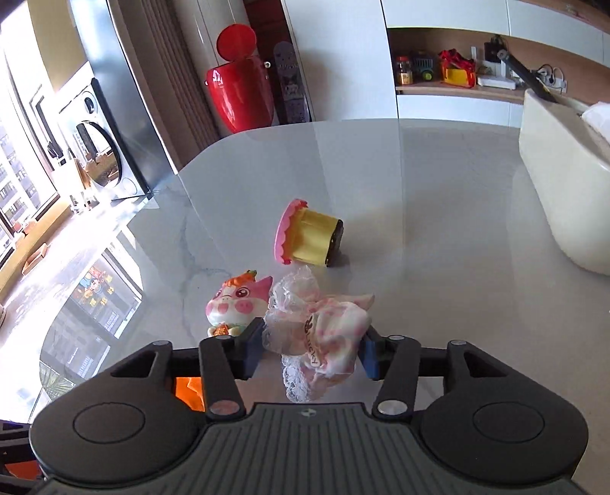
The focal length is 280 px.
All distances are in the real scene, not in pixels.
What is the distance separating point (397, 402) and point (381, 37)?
4.599 ft

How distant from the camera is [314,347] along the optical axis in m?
0.116

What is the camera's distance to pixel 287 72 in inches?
52.75

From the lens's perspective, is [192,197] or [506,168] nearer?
[506,168]

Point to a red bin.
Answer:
[239,95]

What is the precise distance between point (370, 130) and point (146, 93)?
1112 mm

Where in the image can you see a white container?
(564, 190)

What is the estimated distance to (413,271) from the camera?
0.197m

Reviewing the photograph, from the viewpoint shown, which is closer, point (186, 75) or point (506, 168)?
point (506, 168)

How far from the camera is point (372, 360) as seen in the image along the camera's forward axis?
0.095 meters

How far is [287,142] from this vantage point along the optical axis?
0.420m

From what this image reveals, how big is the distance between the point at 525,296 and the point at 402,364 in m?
0.147

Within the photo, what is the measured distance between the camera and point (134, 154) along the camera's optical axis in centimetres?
130.1

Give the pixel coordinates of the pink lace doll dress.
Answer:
[324,335]

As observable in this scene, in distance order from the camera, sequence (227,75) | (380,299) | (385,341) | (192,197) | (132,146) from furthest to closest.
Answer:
(132,146) → (227,75) → (192,197) → (380,299) → (385,341)

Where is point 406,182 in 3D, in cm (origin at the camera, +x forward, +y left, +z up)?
(27.9, -10.4, 7.7)

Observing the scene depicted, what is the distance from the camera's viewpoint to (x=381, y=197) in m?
0.270

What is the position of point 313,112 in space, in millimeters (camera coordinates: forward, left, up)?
(1396, -32, 778)

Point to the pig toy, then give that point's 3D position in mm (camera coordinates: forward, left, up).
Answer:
(232, 304), at (175, 48, -31)

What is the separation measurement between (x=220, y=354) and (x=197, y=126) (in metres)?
1.475

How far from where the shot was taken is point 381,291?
7.53 inches
